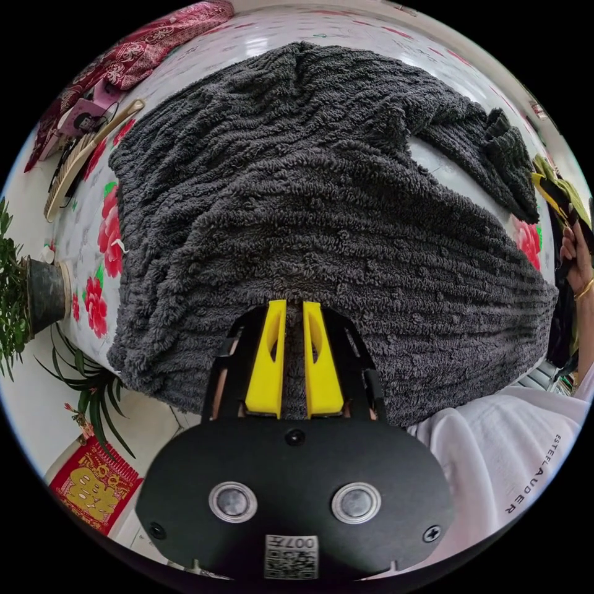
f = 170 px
Is distance camera to the spot at pixel (151, 291) smaller than 30 cm?
A. No B. Yes
B

Estimate the distance between the camera and the spot at pixel (432, 335).
A. 14.1 cm B. 48.8 cm C. 26.2 cm
A

So how far away from us is the spot at pixel (378, 322) in this picture?
A. 3.2 cm B. 14.2 cm C. 6.7 cm D. 30.0 cm
B

What is the depth value of the spot at pixel (398, 257)?
A. 27.2 cm B. 12.9 cm C. 57.2 cm D. 120.2 cm
B

Checking: how far is the spot at pixel (286, 413) from the spot at pixel (151, 291)?
A. 16.9 cm B. 11.7 cm
A

